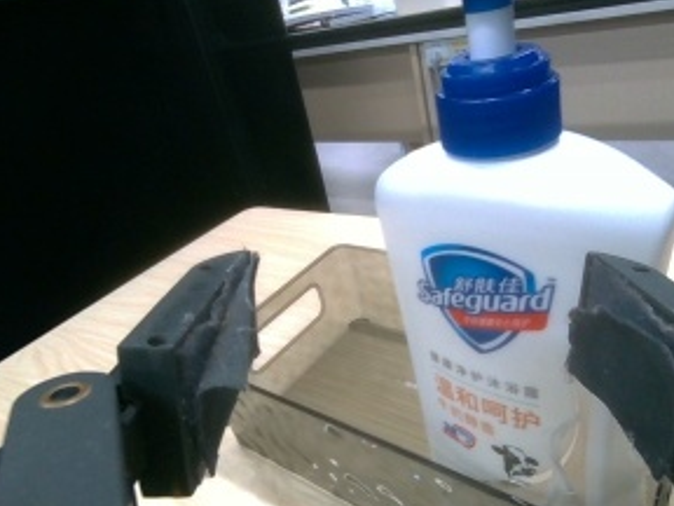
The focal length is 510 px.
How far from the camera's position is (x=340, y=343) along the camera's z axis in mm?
434

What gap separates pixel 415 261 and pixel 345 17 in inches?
72.07

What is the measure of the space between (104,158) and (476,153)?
1.447m

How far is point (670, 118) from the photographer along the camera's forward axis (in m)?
1.334

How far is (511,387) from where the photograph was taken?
170mm

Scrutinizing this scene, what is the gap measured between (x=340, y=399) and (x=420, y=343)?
0.647 feet

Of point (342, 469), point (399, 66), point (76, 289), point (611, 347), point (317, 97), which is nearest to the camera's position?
point (611, 347)

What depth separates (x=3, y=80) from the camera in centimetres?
120.7

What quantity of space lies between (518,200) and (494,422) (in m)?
0.090

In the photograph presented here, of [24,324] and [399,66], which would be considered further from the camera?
[399,66]

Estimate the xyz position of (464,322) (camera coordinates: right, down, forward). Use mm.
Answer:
(43, 23, 169)

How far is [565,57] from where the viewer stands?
1.415m

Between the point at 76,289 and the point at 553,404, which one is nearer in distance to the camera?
the point at 553,404

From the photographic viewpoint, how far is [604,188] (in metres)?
0.132

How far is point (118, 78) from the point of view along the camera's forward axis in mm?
1408

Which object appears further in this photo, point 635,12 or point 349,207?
point 349,207

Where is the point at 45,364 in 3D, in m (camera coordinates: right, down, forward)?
(-0.287, 0.110, 0.522)

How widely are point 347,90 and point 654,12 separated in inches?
42.78

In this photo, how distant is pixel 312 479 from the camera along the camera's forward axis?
1.027 feet

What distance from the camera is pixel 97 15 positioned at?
134.6 centimetres

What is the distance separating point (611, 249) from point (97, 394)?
0.124 metres

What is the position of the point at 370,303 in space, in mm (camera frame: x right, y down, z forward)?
(30, 43, 438)

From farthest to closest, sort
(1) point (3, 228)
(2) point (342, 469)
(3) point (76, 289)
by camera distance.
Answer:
(3) point (76, 289), (1) point (3, 228), (2) point (342, 469)
